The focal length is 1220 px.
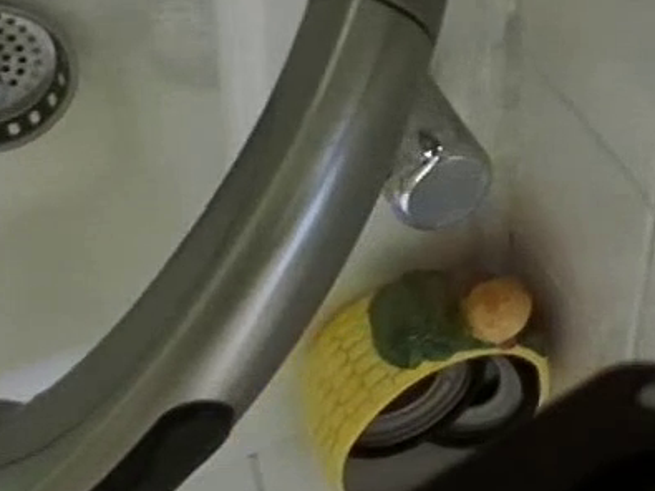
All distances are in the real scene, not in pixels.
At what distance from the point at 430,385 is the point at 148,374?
12.91 inches

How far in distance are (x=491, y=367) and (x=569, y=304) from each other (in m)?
0.06

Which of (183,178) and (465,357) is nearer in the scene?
(465,357)

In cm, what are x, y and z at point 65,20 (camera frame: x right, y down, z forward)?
(-13.1, -11.7, 67.3)

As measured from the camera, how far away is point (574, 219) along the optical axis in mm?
527

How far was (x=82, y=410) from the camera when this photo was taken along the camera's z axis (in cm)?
28.5

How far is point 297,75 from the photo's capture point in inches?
11.12

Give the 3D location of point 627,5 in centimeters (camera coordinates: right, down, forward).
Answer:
(10.5, -8.5, 42.1)

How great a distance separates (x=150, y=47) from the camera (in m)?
0.68

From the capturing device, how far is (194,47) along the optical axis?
0.67m

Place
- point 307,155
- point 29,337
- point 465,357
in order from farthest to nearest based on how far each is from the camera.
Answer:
point 29,337 → point 465,357 → point 307,155

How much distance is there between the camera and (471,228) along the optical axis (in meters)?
0.58

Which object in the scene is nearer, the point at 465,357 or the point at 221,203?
the point at 221,203

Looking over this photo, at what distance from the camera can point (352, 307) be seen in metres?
0.59

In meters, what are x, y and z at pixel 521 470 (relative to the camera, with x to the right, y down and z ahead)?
(0.017, 0.020, 0.108)

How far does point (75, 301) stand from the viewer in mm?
702

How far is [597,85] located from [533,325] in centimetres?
16.7

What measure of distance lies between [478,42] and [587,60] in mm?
68

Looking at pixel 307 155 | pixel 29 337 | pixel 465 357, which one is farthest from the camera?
pixel 29 337

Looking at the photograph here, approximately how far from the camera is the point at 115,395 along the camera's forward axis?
0.28 metres

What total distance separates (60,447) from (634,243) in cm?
26.8

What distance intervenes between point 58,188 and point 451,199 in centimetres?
30.4

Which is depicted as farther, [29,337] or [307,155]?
[29,337]
